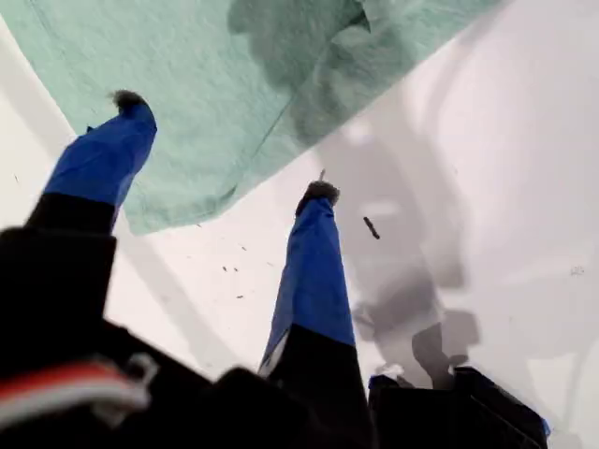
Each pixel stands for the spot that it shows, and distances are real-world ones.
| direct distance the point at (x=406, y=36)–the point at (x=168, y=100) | 4.7 inches |
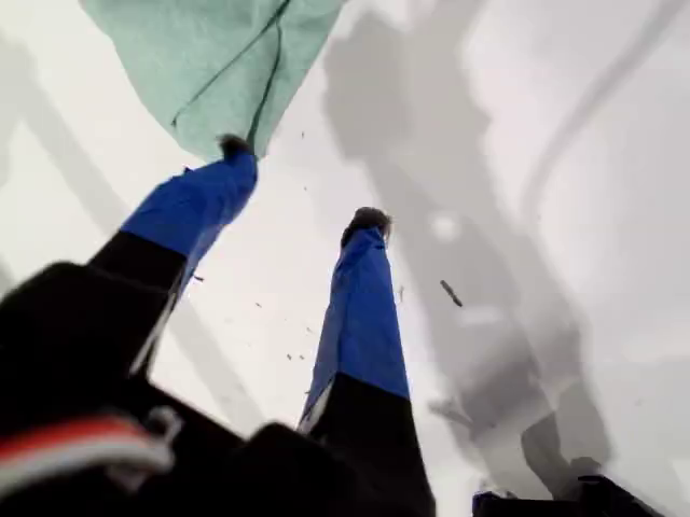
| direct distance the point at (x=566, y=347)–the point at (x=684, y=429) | 2.3 inches |
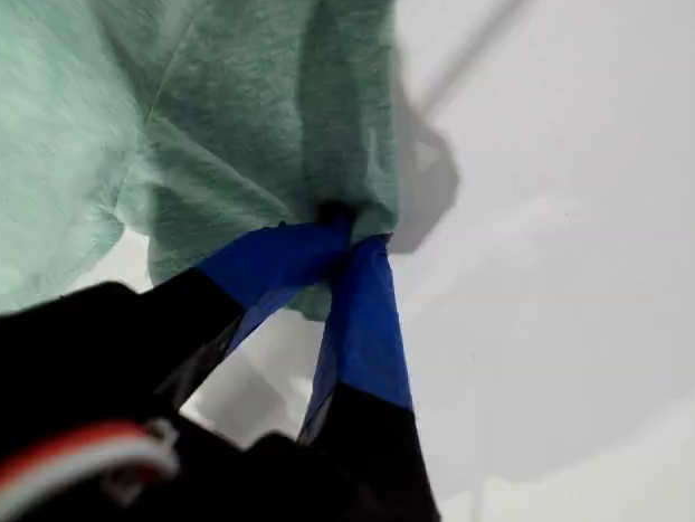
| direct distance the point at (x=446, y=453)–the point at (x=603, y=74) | 6.4 inches |
